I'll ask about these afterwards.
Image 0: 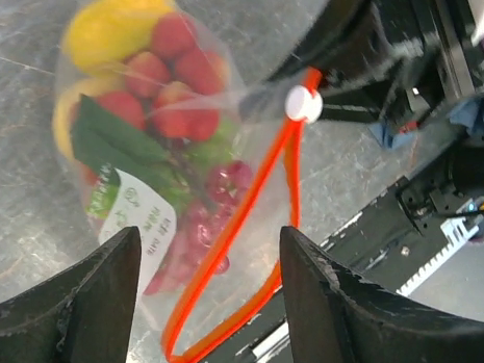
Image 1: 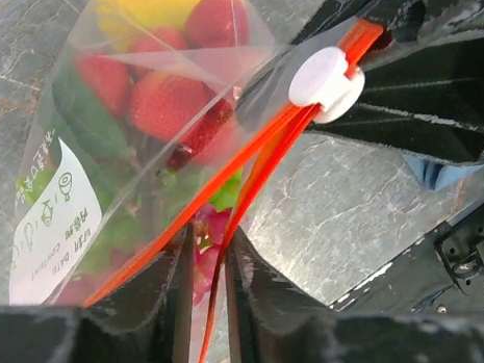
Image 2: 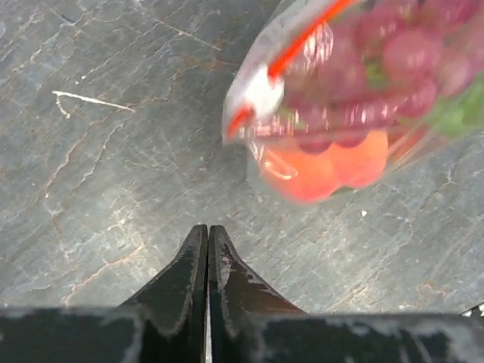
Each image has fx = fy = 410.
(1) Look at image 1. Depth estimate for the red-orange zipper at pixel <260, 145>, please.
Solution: I'd say 10.5 centimetres.
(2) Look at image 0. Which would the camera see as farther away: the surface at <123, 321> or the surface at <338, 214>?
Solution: Probably the surface at <338, 214>.
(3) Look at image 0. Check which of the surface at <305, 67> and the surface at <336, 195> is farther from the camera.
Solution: The surface at <336, 195> is more distant.
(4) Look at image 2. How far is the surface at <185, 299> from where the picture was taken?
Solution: It's 8.2 centimetres away.
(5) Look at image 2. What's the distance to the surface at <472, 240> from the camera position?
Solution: 37.8 centimetres from the camera.
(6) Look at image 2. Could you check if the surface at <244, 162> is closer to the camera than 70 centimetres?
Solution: Yes.
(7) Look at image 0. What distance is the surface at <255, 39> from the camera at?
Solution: 45.4 centimetres from the camera.
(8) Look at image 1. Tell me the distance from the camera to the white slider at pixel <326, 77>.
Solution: It's about 9.2 centimetres away.
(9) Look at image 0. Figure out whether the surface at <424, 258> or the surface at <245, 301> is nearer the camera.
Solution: The surface at <245, 301>, I think.
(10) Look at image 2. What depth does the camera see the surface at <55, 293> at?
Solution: That's 33.4 centimetres.
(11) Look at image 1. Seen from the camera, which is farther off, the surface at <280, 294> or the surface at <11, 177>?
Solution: The surface at <11, 177> sits farther back.
